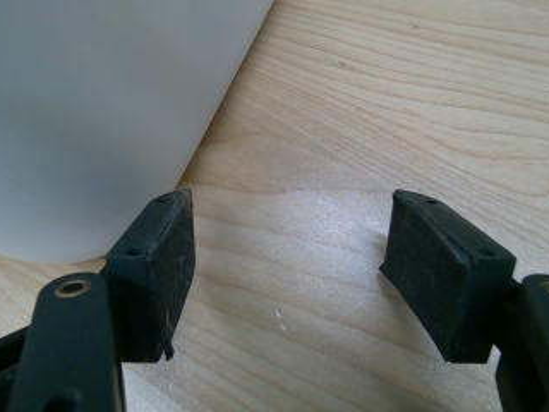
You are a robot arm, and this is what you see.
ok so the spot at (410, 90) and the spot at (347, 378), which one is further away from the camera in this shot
spot at (410, 90)

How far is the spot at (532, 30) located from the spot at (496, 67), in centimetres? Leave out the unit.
2.4

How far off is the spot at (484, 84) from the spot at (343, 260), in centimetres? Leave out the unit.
8.3

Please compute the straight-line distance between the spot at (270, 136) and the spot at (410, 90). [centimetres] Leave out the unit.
5.3

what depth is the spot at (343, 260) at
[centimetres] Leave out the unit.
11.0

